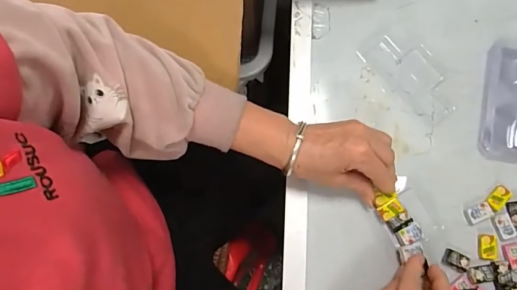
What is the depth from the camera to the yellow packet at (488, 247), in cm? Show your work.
Opposite edges: (488, 234), (488, 261)
Real size parallel to the image plane ≈ 2.9 cm
Size in pixels = 261 − 234 = 27 px
Focal length ≈ 380 px
Depth = focal length × real size ÷ size in pixels = 380 × 2.9 ÷ 27 = 40.8 cm
